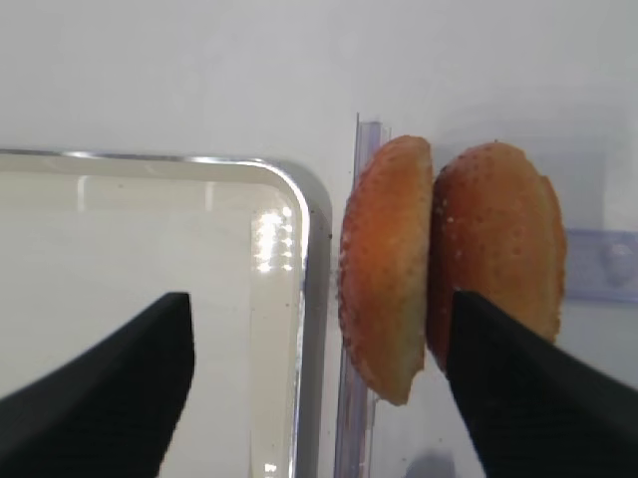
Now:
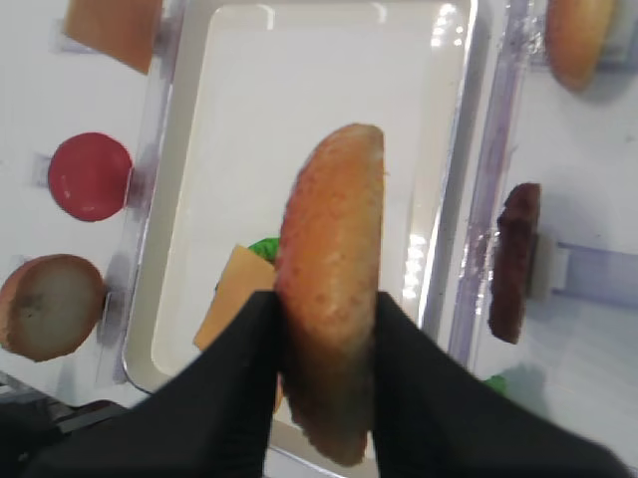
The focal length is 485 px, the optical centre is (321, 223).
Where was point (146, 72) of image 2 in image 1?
out of view
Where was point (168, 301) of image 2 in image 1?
out of view
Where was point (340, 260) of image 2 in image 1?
moved
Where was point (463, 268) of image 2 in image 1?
out of view
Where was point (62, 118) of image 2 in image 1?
out of view
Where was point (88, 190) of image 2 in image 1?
out of view
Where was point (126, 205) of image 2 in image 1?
out of view
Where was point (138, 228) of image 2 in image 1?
out of view
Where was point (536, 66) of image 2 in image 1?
hidden
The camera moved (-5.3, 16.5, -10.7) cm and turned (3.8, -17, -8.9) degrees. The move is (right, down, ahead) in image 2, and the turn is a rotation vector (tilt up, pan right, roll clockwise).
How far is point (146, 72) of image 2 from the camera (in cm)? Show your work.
Same point in image 1: out of view, so can't triangulate
Depth: about 47.1 cm
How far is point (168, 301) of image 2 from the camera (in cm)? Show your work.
Same point in image 1: out of view, so can't triangulate
Depth: about 45.3 cm
